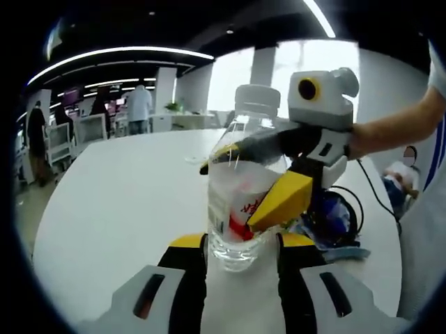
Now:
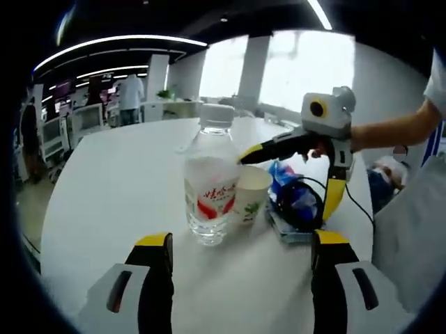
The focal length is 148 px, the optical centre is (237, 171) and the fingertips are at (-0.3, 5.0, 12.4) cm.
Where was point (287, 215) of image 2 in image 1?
[321, 228]
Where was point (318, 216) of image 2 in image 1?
[351, 228]
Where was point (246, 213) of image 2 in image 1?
[280, 229]
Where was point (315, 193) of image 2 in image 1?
[347, 203]
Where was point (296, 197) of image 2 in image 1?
[329, 209]
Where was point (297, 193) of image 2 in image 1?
[328, 203]
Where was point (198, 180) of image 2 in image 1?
[230, 188]
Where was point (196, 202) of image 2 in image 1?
[225, 219]
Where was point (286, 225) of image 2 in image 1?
[320, 241]
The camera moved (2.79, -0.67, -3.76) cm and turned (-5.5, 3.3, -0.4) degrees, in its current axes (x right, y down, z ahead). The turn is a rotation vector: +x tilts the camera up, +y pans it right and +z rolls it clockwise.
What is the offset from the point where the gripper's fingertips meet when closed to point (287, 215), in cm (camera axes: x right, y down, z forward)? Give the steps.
In image 1: (321, 228)
Lens distortion: too large to triangulate
Estimated depth ≈ 23.5 cm
Right of the camera ≈ 8.5 cm
Down from the camera ≈ 7.4 cm
From the fingertips = (right, down, depth) - fingertips = (8.5, 7.4, 23.5) - (-0.3, 5.0, 12.4) = (8.8, 2.4, 11.1) cm
Would the fingertips close on that exact spot? no
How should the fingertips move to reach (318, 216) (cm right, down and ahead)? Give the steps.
In image 1: (351, 228)
Lens distortion: too large to triangulate
Estimated depth ≈ 23.1 cm
Right of the camera ≈ 14.6 cm
Down from the camera ≈ 8.0 cm
From the fingertips = (right, down, depth) - fingertips = (14.6, 8.0, 23.1) - (-0.3, 5.0, 12.4) = (14.9, 3.0, 10.7) cm
Would the fingertips close on that exact spot? no
